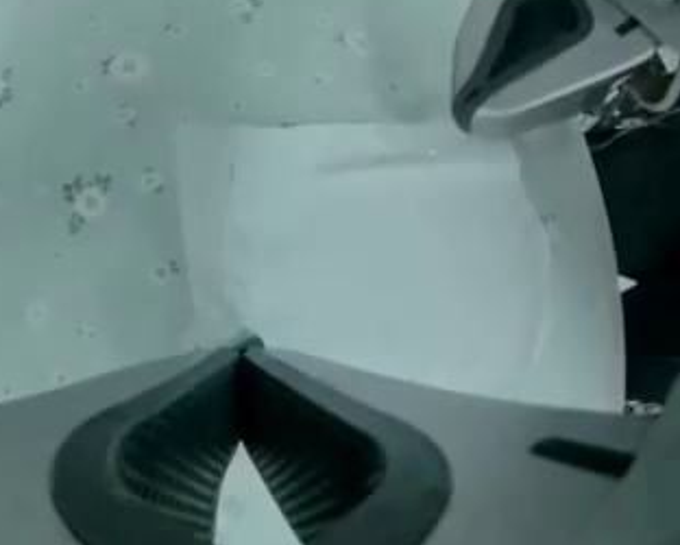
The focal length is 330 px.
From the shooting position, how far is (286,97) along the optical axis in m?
0.16

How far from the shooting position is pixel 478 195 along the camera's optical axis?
8.26 inches

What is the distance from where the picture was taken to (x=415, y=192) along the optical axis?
0.622 ft

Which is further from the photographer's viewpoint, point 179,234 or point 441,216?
point 441,216

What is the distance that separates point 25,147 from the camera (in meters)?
0.10

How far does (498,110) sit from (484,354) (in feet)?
0.43

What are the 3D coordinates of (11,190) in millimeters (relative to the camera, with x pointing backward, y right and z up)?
(-102, -154, 30)

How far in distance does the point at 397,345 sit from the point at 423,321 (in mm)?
20

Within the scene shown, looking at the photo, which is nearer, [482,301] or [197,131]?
[197,131]

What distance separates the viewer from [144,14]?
13.1 cm

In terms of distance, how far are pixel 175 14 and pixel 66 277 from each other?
16.9 centimetres

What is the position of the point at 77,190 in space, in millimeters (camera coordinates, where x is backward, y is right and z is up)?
(-117, -121, 33)

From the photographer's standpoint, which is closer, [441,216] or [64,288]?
[64,288]

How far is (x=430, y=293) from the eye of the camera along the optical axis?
187mm

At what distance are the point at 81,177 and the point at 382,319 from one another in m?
0.17

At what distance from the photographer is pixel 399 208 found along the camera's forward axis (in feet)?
0.60

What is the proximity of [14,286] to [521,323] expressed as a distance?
0.924 feet

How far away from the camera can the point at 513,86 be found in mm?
141

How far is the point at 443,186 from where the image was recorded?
0.652ft

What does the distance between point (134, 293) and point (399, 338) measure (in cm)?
13.1

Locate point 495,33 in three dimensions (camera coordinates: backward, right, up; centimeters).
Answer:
(-14.2, 8.9, 11.3)
